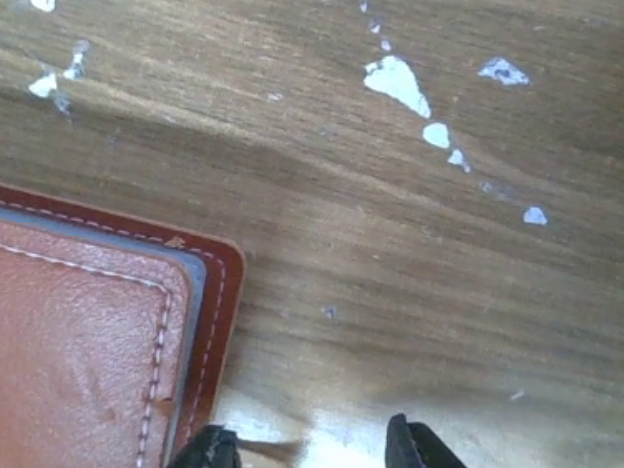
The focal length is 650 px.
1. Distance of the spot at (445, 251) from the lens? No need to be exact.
~121 mm
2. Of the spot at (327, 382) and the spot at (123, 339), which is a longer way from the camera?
the spot at (327, 382)
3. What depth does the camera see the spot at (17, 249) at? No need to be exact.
~96 mm
